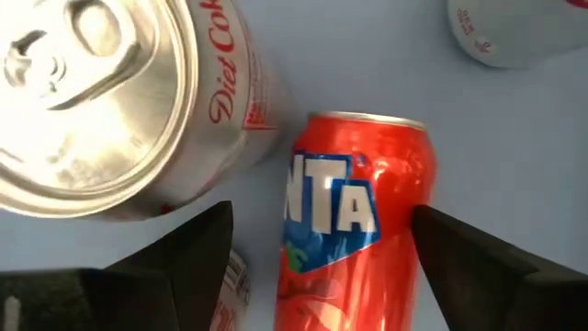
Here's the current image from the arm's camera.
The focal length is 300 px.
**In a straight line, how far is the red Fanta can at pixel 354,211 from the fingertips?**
15 millimetres

